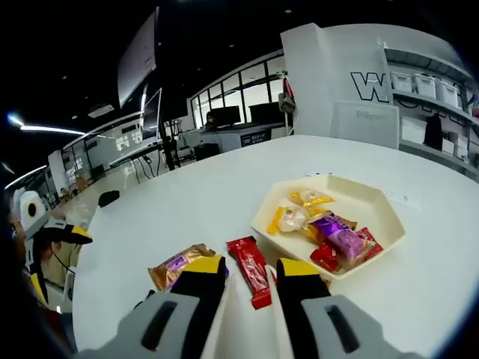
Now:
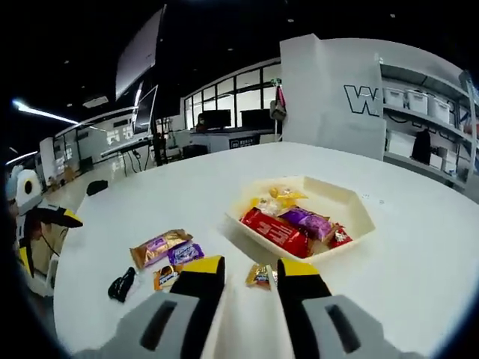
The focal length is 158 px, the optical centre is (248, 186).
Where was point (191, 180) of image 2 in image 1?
[206, 185]
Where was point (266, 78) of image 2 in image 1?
[271, 71]
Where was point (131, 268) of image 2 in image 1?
[152, 291]
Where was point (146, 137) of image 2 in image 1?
[155, 142]
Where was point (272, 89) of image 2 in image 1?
[279, 81]
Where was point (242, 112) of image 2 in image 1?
[250, 107]
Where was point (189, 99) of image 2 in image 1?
[196, 98]
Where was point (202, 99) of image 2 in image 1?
[209, 97]
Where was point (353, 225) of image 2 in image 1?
[381, 229]
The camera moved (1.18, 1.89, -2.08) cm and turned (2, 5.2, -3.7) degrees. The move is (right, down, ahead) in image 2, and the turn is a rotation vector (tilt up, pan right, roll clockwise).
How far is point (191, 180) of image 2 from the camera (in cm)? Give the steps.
Match in image 1: (206, 185)
Lens distortion: small
Without the rotation = (206, 185) rotated by (-2, -5.2, 3.7) degrees = (190, 187)
Disparity in y = 187 − 180 = 7 px, too small to triangulate
Depth ≈ 40.6 cm
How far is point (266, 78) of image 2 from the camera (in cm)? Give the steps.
Match in image 1: (271, 71)
Lens distortion: too large to triangulate
Depth ≈ 290.3 cm
